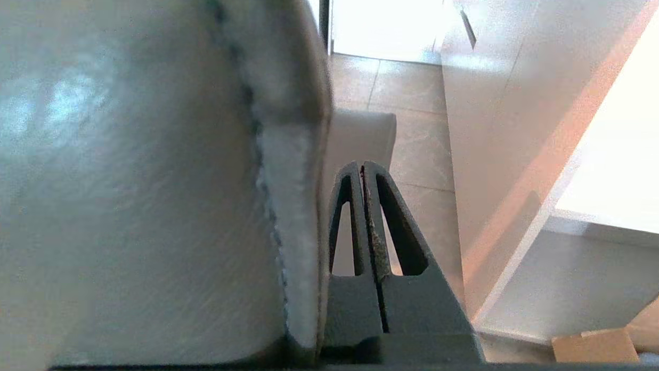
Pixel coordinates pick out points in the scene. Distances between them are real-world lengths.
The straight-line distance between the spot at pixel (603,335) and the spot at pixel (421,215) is 528 mm.
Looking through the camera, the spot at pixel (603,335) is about 607 mm away.
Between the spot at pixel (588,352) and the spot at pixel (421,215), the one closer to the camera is the spot at pixel (588,352).
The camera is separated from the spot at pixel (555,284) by 570 mm.
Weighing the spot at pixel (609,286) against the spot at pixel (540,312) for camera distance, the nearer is the spot at pixel (609,286).
